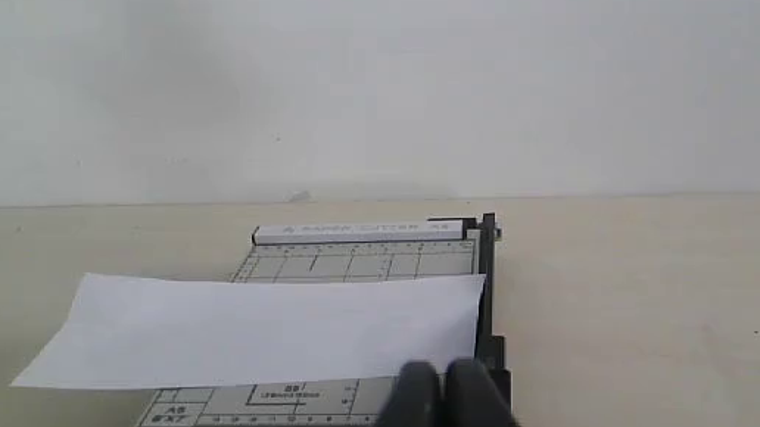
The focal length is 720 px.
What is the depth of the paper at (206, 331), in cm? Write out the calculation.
True size ≈ 26.0 cm
Edges: (59, 331), (475, 333)
Size in the image = √((475 − 59)² + (333 − 331)²) = 416 px
Depth = focal length × true size / size in the image = 720 × 26.0 / 416 = 45.0 cm
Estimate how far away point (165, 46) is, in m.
0.649
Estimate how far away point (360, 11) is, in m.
0.617
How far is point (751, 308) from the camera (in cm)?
50.0
